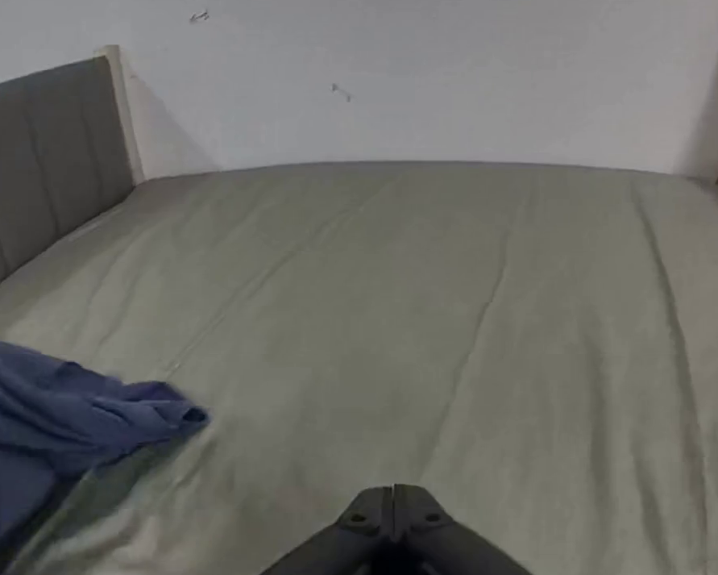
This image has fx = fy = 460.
**Question:** Is the spot at (436, 317) nearer to the camera than the spot at (68, 464), or the other way round?
**Answer:** Going with the spot at (68, 464).

**Question:** Tell me if the spot at (346, 448) is beyond 57 cm from the camera. Reply YES or NO.
**Answer:** NO

**Question:** Is the spot at (318, 193) more than 38 cm from where the picture was taken? Reply YES or NO.
**Answer:** YES

**Question:** Please tell me the depth of the spot at (49, 572) as seen from the camera. A rough figure will do.
**Answer:** Approximately 25 cm.

**Question:** checking depth order, the spot at (241, 114) or the spot at (49, 153) nearer the camera?
**Answer:** The spot at (49, 153), it seems.

